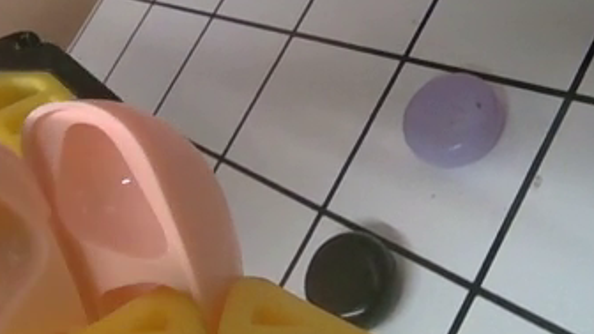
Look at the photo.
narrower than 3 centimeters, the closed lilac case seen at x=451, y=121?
no
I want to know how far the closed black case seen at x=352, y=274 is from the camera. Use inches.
13.3 inches
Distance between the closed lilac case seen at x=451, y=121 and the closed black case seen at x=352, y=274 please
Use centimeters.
8.9 centimeters
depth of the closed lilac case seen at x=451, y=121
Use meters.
0.340 meters
